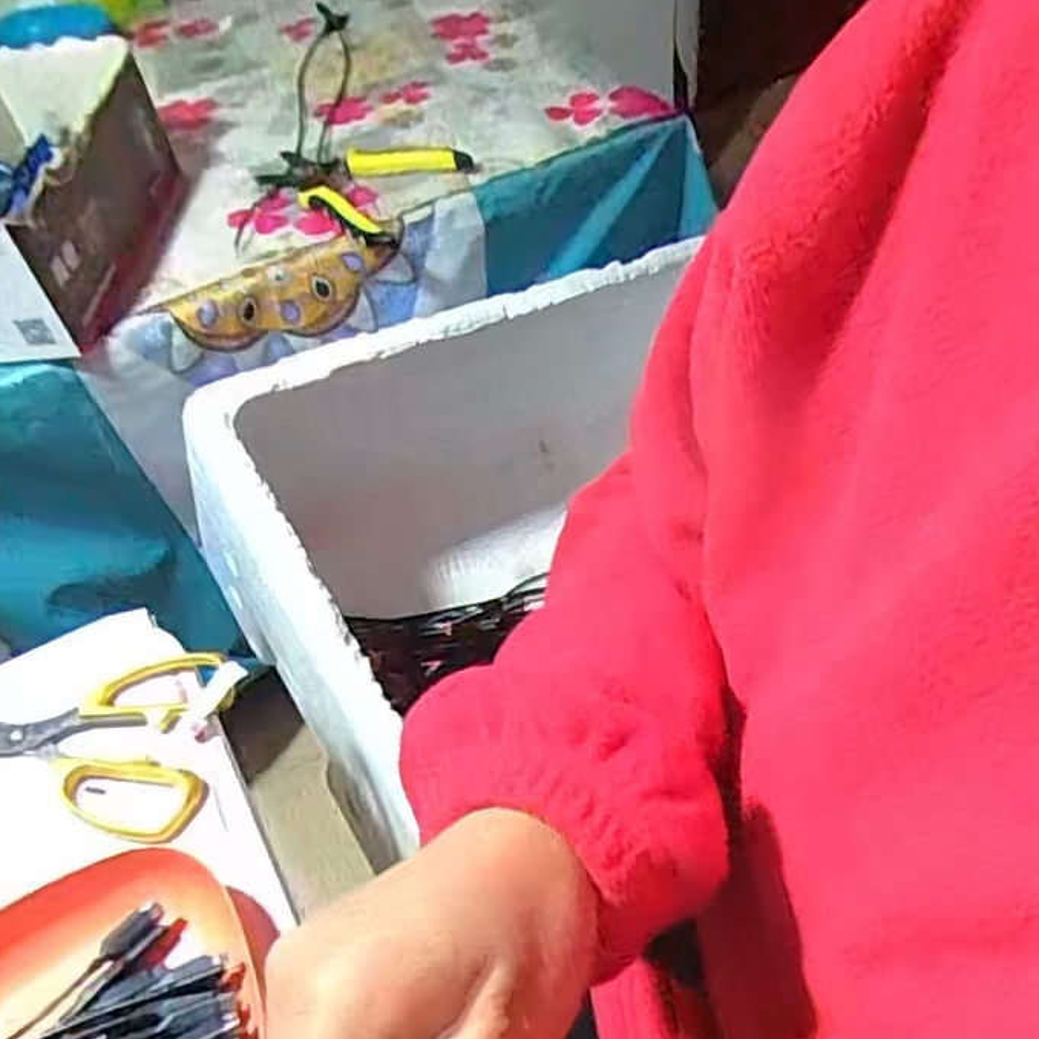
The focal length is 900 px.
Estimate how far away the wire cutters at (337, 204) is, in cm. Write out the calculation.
Edge pixels: (258, 173), (470, 174)
Real size ≈ 16.8 cm
Size in pixels = sqrt((470 - 258)^2 + (174 - 173)^2) = 212 px
Depth = focal length * real size / size in pixels = 900 * 16.8 / 212 = 71.3 cm
